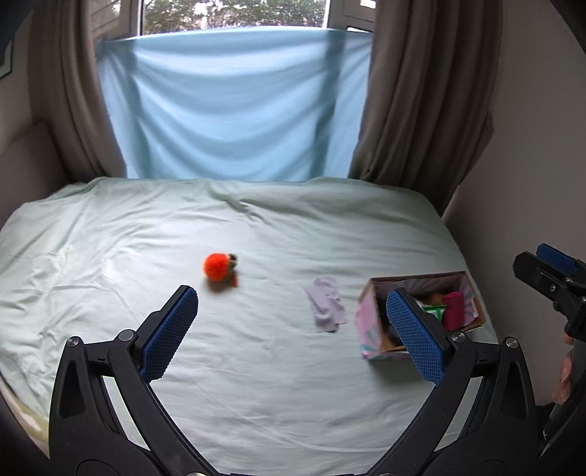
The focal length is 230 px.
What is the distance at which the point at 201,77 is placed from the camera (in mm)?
740

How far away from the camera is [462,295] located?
0.461m

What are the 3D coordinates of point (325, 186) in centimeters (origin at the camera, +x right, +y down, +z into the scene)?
(11.5, -14.3, 80.4)

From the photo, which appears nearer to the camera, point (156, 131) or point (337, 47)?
point (337, 47)

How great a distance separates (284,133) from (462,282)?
0.899 m

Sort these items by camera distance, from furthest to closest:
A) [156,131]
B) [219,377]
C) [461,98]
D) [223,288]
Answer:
[156,131]
[461,98]
[223,288]
[219,377]

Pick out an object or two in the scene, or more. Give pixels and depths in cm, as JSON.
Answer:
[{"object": "bed", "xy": [257, 365], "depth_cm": 41.1}, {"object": "orange plush", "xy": [216, 266], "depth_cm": 51.8}, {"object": "lilac cloth", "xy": [325, 309], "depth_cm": 51.2}]

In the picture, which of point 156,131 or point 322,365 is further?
point 156,131

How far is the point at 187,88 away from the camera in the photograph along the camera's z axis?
0.763 metres

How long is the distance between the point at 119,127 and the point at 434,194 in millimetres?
1640

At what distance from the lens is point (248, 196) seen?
2.438 ft

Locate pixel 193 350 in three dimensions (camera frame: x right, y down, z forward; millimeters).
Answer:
(-221, 278, 413)

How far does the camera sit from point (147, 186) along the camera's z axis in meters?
0.785

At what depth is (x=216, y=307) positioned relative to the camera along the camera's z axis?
501mm

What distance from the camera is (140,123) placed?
2.758 ft

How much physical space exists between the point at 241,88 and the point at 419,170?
0.861m

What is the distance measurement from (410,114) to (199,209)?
82.5 centimetres

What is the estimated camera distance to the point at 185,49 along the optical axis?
63.8 centimetres
